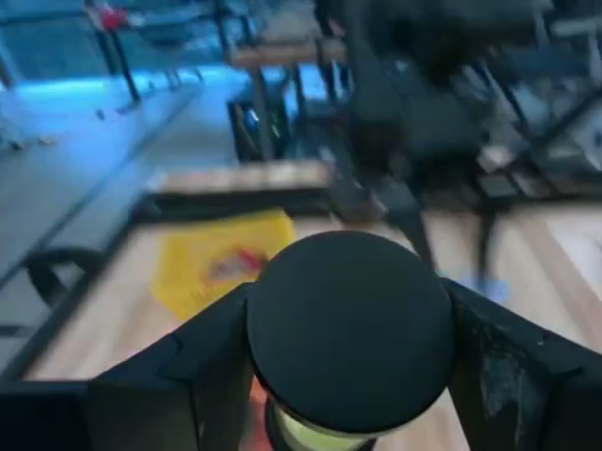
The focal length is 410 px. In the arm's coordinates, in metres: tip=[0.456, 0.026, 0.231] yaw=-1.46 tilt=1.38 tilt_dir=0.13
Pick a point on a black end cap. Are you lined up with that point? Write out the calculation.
Black end cap: pixel (285, 331)
Spot straight below the gripper: (348, 300)
Error right in the picture ~ -0.013 m
Error up in the picture ~ -0.022 m
Picture right, in the arm's axes = (cos(yaw), sin(yaw)) = (cos(-1.46), sin(-1.46)) = (0.111, -0.994)
Picture up, in the arm's axes = (-sin(yaw), cos(yaw)) = (0.994, 0.111)
Move = error right * picture right + error up * picture up = -0.013 * (0.111, -0.994) + (-0.022) * (0.994, 0.111) = (-0.023, 0.010) m
Target = tip + move = (0.456, 0.026) + (-0.023, 0.010) = (0.433, 0.036) m
Distance to move = sqrt((-0.023)**2 + 0.010**2) = 0.025 m
Lined up (within 0.02 m)? 0.025 >= 0.02, so no
